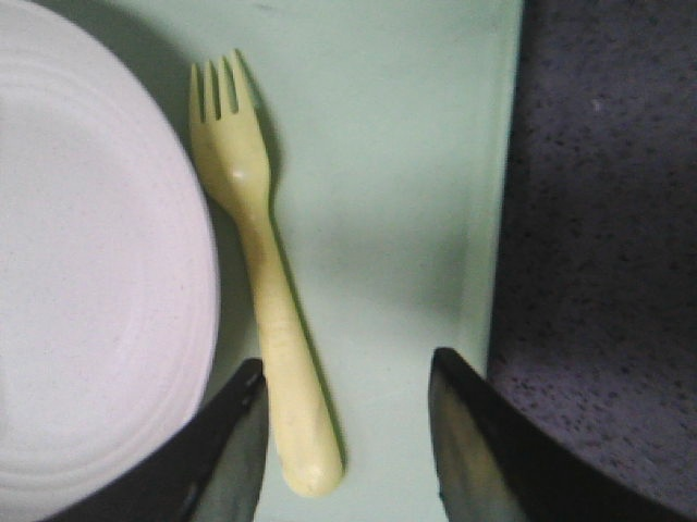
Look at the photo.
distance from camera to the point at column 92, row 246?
20.2 cm.
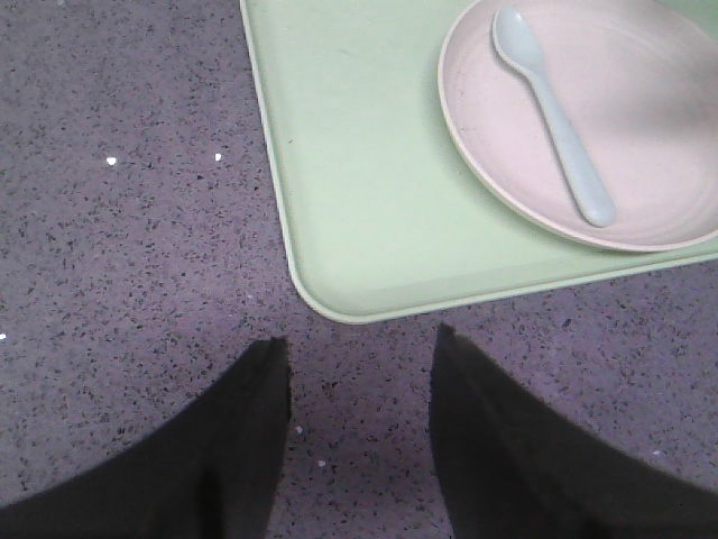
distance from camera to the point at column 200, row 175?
30.8 cm.
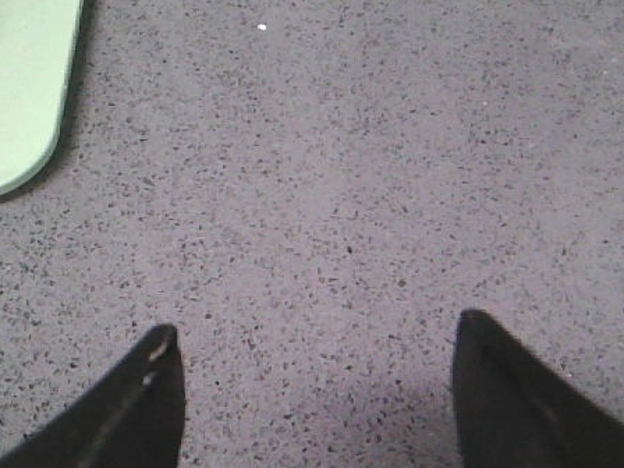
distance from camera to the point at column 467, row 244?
30.4 cm.
